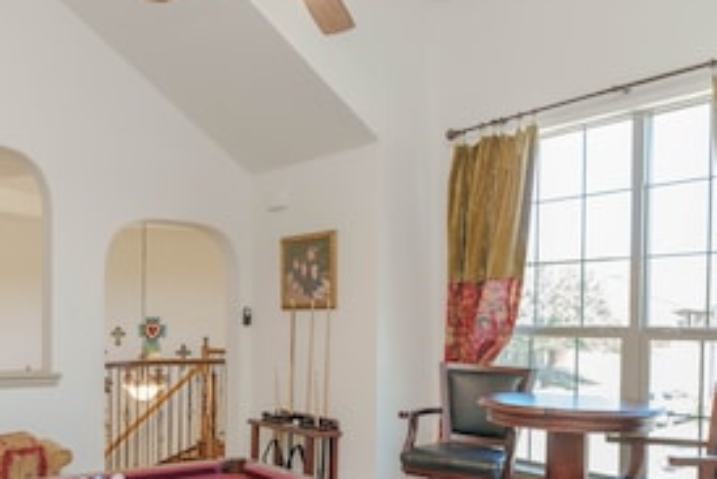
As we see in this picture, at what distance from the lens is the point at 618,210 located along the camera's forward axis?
3.96 m

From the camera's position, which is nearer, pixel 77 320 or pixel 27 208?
pixel 77 320

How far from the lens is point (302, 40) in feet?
14.0

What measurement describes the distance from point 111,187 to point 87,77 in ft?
2.25

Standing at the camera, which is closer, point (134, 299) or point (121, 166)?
point (121, 166)

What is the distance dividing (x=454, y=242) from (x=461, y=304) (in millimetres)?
369

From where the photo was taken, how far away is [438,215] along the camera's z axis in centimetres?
477

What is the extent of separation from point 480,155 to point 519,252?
62cm

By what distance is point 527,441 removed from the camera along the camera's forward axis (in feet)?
14.0

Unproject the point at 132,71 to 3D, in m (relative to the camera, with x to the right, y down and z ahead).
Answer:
(-1.48, -1.06, 4.96)

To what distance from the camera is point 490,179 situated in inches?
171

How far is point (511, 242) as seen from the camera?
4170mm

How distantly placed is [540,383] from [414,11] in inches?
92.0

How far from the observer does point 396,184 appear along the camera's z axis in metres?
4.63

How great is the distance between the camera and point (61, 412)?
4415mm

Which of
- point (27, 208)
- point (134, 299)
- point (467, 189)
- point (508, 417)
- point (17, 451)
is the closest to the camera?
point (508, 417)

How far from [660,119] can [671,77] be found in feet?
0.82

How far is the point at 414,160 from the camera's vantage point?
4.75m

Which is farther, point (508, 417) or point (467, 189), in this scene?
point (467, 189)

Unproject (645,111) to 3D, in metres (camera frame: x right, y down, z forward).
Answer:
(1.35, -0.59, 3.87)

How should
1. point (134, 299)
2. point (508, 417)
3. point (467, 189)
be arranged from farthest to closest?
1. point (134, 299)
2. point (467, 189)
3. point (508, 417)

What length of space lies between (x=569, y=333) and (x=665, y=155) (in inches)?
38.8

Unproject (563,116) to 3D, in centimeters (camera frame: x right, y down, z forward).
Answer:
(104, -61, 414)
